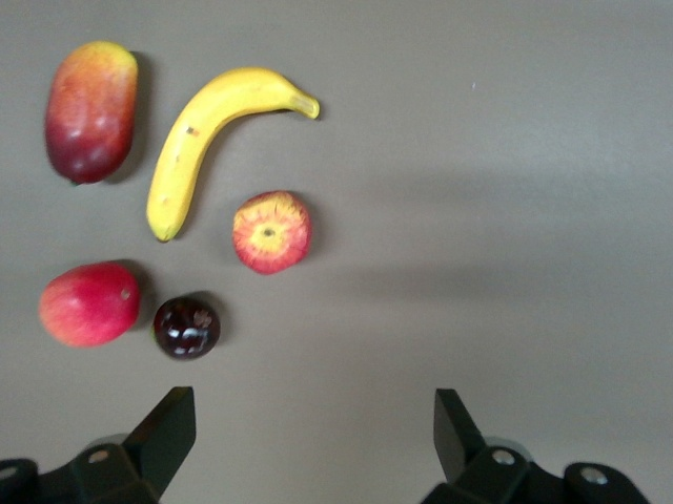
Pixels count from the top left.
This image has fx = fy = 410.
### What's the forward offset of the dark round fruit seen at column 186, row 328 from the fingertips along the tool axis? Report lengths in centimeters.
20.2 cm

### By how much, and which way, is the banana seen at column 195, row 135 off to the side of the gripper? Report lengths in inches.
left 4.5 in

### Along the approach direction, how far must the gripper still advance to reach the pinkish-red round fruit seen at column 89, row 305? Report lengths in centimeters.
18.2 cm

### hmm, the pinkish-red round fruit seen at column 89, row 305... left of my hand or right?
left

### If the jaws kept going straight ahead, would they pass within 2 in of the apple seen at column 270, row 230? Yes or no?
no

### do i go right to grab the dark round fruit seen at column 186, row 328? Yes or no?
no

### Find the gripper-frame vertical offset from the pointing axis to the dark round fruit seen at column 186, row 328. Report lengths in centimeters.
down 2.0 cm

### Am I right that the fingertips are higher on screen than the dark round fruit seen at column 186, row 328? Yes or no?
no

